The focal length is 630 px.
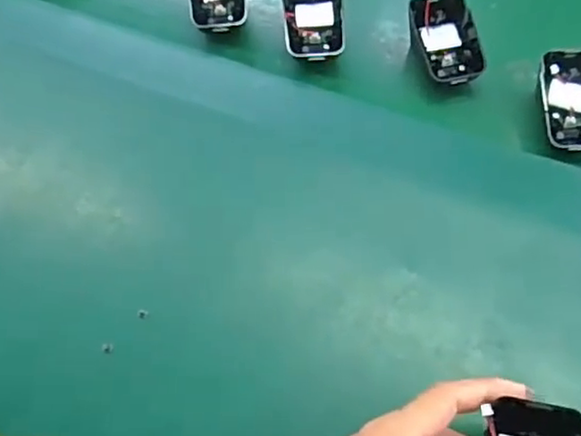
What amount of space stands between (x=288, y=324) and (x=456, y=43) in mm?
243

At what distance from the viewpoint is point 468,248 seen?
37.8 centimetres

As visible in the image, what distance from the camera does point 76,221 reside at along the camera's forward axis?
418mm

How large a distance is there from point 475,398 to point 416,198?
0.496 feet

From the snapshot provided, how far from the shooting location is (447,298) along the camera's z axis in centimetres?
36.8

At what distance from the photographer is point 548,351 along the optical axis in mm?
348

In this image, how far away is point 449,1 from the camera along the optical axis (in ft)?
1.506

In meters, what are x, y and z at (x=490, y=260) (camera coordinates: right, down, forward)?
(0.122, 0.026, 0.373)

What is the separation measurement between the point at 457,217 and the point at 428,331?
0.247 ft

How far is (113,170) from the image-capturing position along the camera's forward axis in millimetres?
437

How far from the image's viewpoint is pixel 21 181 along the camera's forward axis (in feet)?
1.419

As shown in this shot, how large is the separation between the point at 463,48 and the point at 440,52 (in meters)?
0.017

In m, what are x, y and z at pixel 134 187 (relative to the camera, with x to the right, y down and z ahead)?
(-0.103, -0.021, 0.430)

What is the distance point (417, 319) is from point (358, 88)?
7.33 inches

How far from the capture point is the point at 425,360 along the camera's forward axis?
35.0cm

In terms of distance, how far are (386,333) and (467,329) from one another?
0.047 metres

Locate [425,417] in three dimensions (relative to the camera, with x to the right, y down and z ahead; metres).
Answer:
(0.060, 0.088, 0.274)

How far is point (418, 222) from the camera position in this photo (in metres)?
0.394
